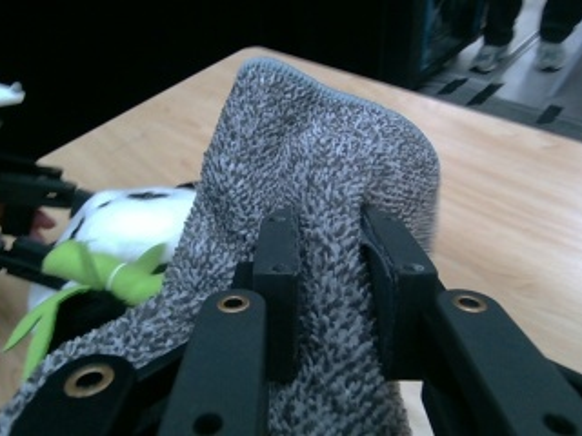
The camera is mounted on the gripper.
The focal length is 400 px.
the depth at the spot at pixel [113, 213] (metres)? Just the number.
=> 0.232
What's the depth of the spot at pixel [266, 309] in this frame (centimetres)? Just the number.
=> 6.8
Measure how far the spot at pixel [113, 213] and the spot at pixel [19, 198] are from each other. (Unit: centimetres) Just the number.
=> 8.9
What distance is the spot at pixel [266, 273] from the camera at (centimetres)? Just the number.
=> 7.2
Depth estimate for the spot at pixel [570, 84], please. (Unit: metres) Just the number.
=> 1.541
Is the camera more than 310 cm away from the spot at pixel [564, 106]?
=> no
